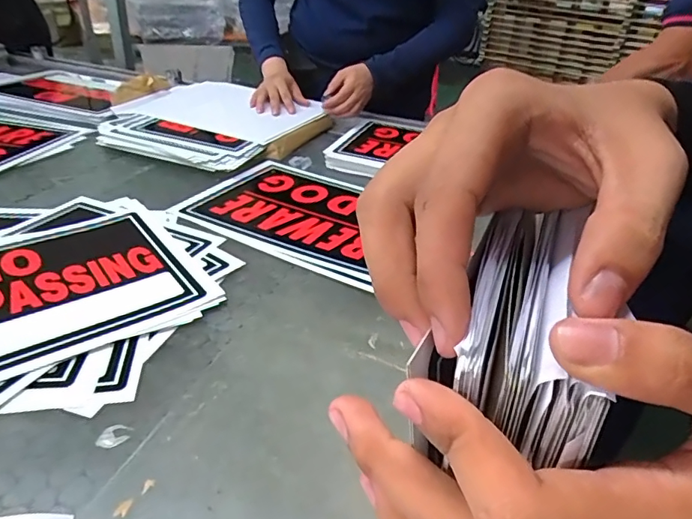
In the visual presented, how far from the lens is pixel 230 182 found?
828mm

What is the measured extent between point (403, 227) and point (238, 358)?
14.21 inches

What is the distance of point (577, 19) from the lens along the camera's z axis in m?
1.806

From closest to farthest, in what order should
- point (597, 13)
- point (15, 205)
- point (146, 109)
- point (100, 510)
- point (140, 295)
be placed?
point (100, 510) → point (140, 295) → point (15, 205) → point (146, 109) → point (597, 13)

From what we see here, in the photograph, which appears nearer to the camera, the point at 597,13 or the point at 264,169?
the point at 264,169

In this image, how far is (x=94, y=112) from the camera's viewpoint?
106.3 centimetres

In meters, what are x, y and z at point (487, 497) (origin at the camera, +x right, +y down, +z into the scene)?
(0.034, 0.057, 0.117)

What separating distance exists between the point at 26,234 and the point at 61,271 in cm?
11.5

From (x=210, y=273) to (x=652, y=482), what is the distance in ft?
1.771

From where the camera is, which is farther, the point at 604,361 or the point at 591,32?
the point at 591,32

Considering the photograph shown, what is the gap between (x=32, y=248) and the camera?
0.623 m

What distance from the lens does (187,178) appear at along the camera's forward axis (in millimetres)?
830

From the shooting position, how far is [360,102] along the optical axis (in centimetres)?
102.3

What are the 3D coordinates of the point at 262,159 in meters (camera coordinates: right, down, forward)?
(-0.151, -0.181, 0.900)

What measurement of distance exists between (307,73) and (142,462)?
940 mm

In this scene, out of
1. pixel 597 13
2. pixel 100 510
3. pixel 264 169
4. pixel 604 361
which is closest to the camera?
pixel 604 361

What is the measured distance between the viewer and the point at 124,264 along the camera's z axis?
2.025 ft

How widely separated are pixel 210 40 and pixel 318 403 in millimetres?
2220

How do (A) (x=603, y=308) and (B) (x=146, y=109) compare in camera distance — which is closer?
(A) (x=603, y=308)

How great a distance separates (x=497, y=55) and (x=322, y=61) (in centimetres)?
113.1

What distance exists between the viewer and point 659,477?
4.84 inches

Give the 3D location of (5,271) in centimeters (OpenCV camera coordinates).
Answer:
(-38.8, 1.3, 58.4)

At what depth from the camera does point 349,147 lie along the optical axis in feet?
3.087
